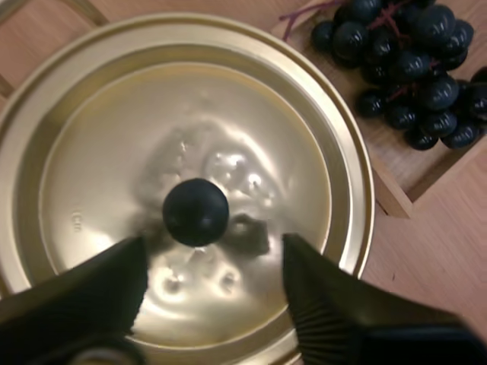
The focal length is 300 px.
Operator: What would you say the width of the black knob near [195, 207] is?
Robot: 2.7 cm
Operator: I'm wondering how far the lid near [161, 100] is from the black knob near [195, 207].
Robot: 5.2 cm
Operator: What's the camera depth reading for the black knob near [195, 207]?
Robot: 11.7 cm
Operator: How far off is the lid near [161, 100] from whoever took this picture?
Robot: 13.3 cm
